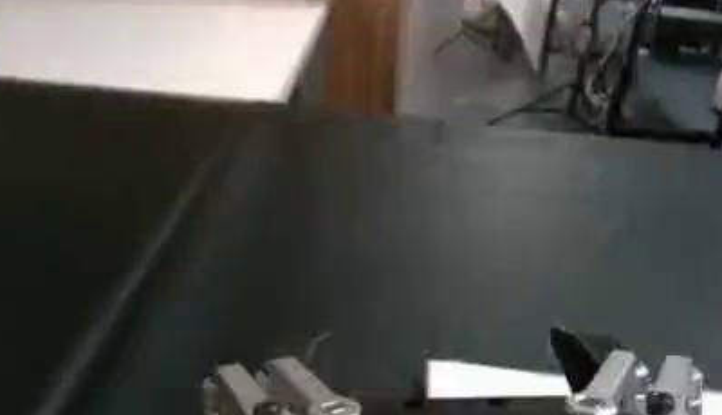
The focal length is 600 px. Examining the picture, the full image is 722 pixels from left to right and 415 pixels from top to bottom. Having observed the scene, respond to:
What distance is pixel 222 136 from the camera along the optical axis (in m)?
0.54

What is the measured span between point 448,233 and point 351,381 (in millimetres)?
156

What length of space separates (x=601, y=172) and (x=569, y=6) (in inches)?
132.65

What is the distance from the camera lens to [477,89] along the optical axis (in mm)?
3019

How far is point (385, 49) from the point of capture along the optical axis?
103.5cm

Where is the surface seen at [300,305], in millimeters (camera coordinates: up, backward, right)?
(-59, -362, -35)

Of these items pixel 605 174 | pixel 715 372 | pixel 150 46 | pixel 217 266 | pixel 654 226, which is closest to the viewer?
pixel 715 372

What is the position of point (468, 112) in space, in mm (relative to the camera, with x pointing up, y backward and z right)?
(446, -2764, 509)

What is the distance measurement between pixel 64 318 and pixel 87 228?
0.288ft

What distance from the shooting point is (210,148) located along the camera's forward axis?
52.1 centimetres

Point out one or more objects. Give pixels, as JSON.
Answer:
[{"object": "T-shirt", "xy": [484, 385]}]

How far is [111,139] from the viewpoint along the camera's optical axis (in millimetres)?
527

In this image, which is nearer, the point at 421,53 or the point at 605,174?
the point at 605,174

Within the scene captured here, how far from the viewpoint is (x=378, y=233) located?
42.9cm

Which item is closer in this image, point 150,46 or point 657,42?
point 150,46

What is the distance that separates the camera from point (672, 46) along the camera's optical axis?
3847mm

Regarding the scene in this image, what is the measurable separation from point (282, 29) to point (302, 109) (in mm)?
299

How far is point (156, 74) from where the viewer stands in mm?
667
